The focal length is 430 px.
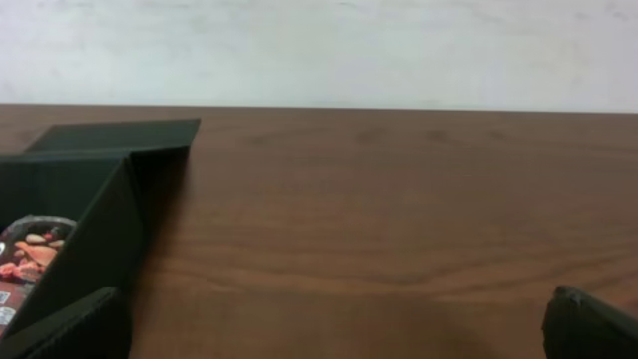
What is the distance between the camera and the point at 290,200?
42.7 cm

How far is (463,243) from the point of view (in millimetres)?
365

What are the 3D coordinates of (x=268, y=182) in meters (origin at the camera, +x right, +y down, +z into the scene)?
(-0.052, 0.002, 0.457)

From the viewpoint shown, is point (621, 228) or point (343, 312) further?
point (621, 228)

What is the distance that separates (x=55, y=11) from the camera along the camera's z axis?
1.951 feet

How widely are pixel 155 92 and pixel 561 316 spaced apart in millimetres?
642

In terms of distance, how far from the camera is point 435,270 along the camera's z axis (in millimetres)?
340

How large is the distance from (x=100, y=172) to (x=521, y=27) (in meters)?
0.512

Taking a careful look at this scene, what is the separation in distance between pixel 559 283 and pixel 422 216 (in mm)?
122

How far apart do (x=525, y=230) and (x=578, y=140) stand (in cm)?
21.2

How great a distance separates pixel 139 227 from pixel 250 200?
0.111 m

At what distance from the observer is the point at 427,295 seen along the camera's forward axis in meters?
0.318

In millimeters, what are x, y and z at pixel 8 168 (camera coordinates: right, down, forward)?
(-243, -9, 343)

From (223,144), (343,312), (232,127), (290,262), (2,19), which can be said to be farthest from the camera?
(2,19)

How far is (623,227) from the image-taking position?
373 millimetres

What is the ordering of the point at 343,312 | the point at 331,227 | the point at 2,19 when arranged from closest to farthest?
the point at 343,312 < the point at 331,227 < the point at 2,19

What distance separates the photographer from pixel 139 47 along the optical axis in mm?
606

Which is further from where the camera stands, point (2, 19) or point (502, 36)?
point (2, 19)

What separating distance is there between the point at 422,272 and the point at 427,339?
6.1 centimetres

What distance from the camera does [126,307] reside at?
0.099 metres

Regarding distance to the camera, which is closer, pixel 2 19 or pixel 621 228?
pixel 621 228

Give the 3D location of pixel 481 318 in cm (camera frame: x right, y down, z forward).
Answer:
(11.2, 9.6, 29.9)

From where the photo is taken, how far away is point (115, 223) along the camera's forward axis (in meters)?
0.300
